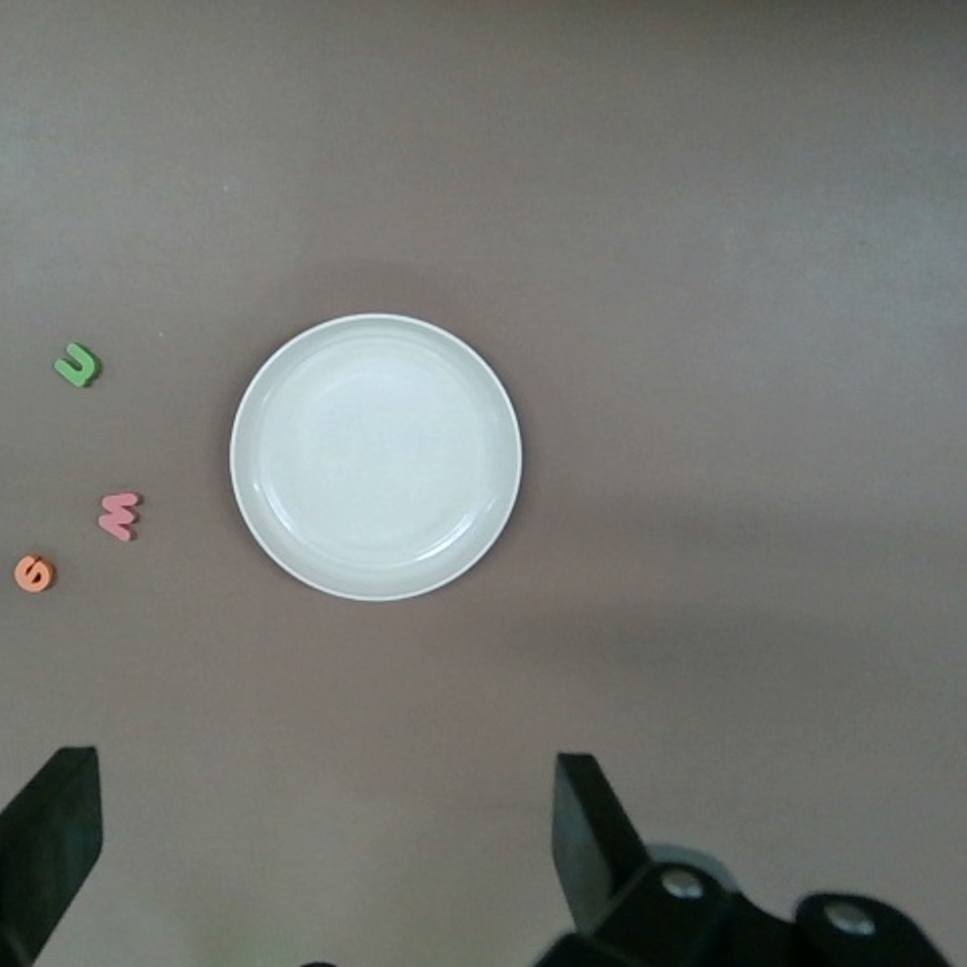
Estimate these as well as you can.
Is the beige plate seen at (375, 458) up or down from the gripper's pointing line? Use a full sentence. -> In the gripper's own frame, pointing straight at the beige plate seen at (375, 458) requires the gripper to move up.
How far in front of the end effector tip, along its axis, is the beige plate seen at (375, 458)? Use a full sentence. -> The forward offset of the beige plate seen at (375, 458) from the gripper's fingertips along the gripper's axis is 39.3 cm.
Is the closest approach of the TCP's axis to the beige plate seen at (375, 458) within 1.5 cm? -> no
